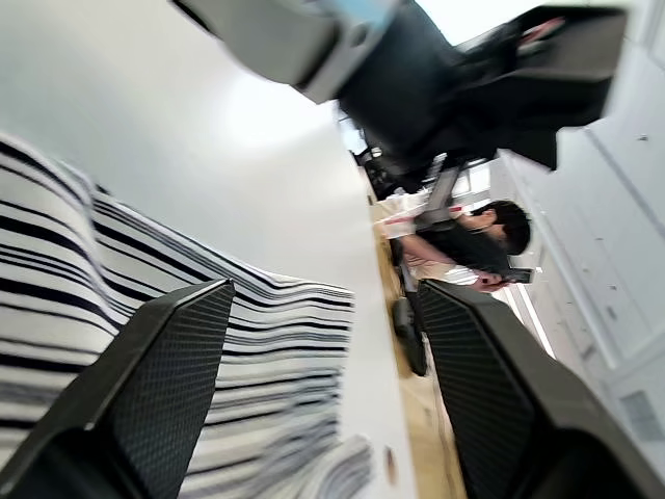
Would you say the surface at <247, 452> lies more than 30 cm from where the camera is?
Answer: No.
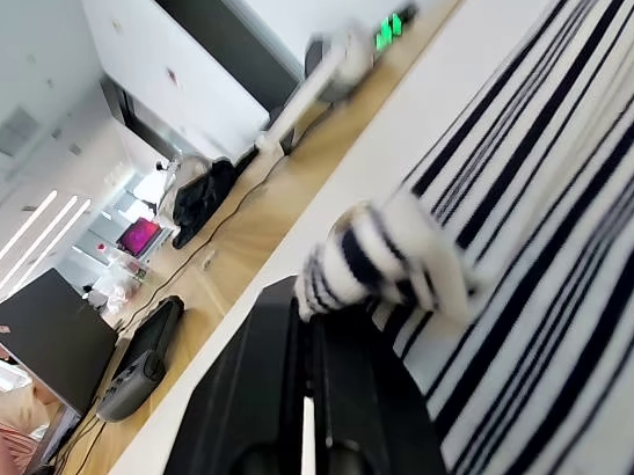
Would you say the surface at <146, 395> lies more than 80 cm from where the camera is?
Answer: No.
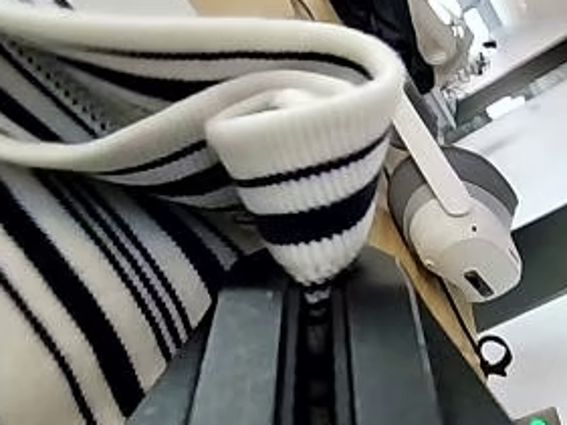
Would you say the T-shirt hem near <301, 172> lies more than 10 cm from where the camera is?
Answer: No.
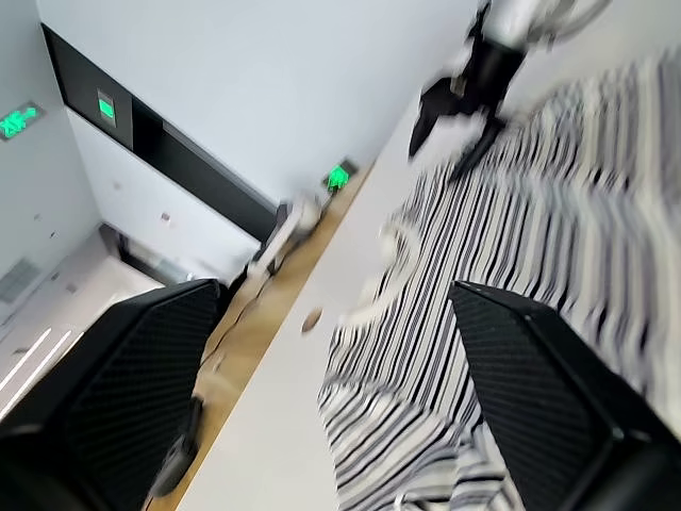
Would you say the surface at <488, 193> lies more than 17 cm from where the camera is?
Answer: Yes.
